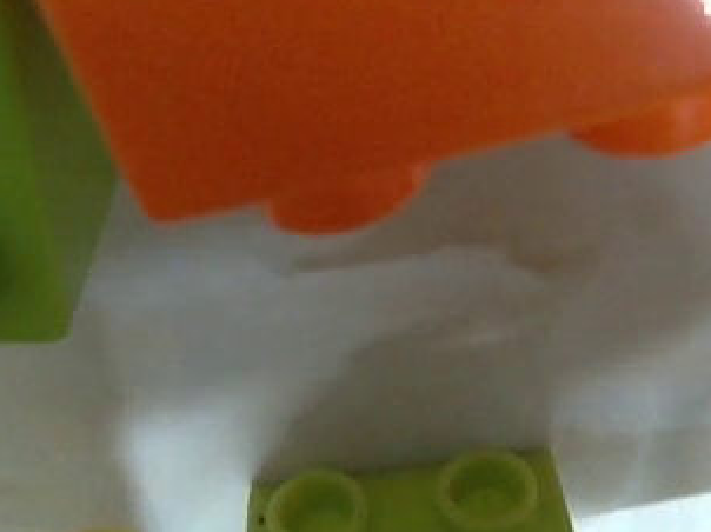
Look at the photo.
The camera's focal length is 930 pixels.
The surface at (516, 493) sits 0.09 meters from the camera.
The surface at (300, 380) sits 0.09 meters from the camera.
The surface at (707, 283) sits 0.08 meters from the camera.
